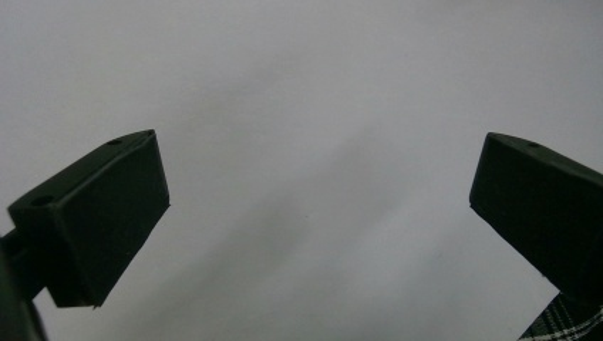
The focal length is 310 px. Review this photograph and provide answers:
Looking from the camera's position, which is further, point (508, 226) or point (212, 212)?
point (212, 212)

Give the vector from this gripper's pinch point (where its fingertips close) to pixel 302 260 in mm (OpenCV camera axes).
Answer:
(-4, 47, 37)

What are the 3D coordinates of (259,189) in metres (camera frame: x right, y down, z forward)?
(-0.021, 0.010, 0.156)

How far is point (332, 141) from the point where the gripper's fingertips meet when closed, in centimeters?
6.4

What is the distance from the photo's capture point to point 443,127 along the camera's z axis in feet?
0.584

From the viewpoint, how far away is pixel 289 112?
0.174 meters

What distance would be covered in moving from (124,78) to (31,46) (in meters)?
0.059

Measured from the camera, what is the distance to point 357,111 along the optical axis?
0.583 feet

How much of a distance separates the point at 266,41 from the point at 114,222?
0.156 metres

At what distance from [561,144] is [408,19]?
0.398ft

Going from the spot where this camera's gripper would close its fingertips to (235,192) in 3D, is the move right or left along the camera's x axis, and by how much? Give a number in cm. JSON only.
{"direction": "left", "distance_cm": 3.8}

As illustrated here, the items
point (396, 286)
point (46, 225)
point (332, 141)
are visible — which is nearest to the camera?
point (46, 225)

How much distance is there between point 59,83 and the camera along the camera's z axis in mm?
169

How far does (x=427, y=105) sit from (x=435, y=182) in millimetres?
48

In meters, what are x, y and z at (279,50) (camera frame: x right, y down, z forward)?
(-0.014, -0.074, 0.190)

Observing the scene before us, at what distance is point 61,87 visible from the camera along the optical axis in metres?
0.169

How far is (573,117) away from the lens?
0.613 ft

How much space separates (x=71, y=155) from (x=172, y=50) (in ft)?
0.265

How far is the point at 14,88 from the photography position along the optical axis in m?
0.166

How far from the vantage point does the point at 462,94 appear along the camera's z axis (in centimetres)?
18.7

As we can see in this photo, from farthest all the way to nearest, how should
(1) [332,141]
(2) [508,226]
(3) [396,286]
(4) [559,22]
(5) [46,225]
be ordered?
(4) [559,22] → (1) [332,141] → (3) [396,286] → (2) [508,226] → (5) [46,225]

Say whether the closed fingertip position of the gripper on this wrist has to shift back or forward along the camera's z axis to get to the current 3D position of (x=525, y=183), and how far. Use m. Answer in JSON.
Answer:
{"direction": "back", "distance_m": 0.037}

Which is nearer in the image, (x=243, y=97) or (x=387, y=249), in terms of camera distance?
(x=387, y=249)

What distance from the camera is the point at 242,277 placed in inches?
5.51

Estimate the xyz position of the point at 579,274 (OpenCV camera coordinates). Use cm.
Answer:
(5.4, 2.0, 6.0)

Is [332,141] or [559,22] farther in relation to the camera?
[559,22]
